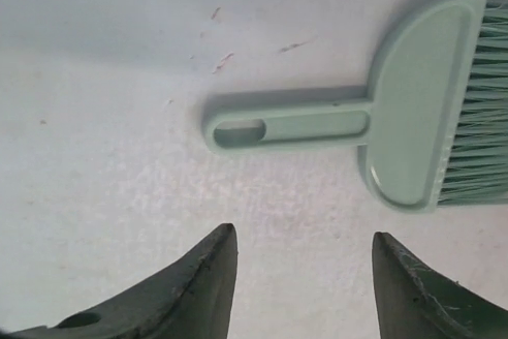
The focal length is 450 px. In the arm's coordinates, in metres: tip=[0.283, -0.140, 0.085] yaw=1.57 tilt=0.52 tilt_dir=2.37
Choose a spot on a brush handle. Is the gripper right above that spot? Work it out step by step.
Brush handle: at (288, 127)
Spot straight below the gripper: (247, 152)
Error right in the image ≈ 0.021 m
Error up in the image ≈ 0.010 m
Image right, in the arm's axes = (cos(yaw), sin(yaw)) = (cos(1.57), sin(1.57)) = (0.001, 1.000)
Image up, in the arm's axes = (-sin(yaw), cos(yaw)) = (-1.000, 0.001)
Move = error right × image right + error up × image up = 0.021 × (0.001, 1.000) + 0.010 × (-1.000, 0.001) = (-0.010, 0.021) m
Goal = tip + move = (0.283, -0.140) + (-0.010, 0.021) = (0.273, -0.119) m
Length of the move = √((-0.010)² + 0.021²) = 0.023 m
Lined up (within 0.02 m)? 0.023 ≥ 0.02, so no
